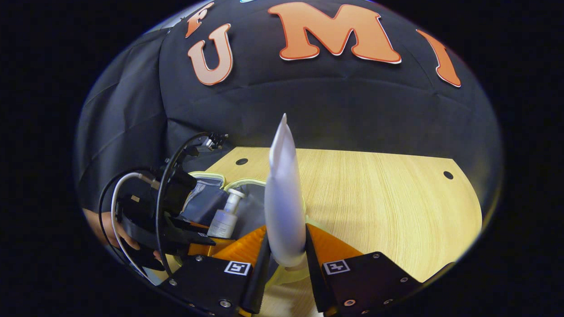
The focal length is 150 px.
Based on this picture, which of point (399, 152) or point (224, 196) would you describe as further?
point (399, 152)

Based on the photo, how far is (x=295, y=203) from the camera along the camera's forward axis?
100 mm

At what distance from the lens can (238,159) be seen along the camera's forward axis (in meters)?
0.60

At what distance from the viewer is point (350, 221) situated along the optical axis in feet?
0.87

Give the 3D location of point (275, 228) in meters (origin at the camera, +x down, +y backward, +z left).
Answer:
(0.059, -0.097, 0.005)

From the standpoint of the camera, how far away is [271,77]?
0.39 m

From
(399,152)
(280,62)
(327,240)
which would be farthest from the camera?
(399,152)

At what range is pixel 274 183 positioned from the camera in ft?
0.32

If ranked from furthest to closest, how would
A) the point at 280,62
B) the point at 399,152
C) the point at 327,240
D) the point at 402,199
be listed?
the point at 399,152, the point at 280,62, the point at 402,199, the point at 327,240

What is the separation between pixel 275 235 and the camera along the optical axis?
0.10 metres

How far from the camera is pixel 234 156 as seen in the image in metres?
0.62

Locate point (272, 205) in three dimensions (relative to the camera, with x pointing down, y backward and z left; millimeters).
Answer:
(38, -97, 7)

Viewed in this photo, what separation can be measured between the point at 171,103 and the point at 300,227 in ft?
2.80

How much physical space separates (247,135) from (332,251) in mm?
578

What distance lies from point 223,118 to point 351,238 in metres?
0.64

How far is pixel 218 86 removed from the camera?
454 mm

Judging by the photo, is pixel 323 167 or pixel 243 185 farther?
pixel 323 167

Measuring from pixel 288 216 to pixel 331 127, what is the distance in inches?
17.06

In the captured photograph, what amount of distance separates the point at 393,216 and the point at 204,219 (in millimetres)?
433

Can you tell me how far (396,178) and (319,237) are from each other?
0.40 m

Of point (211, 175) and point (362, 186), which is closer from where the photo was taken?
point (362, 186)

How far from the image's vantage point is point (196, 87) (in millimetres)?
473

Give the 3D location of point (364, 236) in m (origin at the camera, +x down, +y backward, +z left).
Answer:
(0.181, -0.220, -0.169)
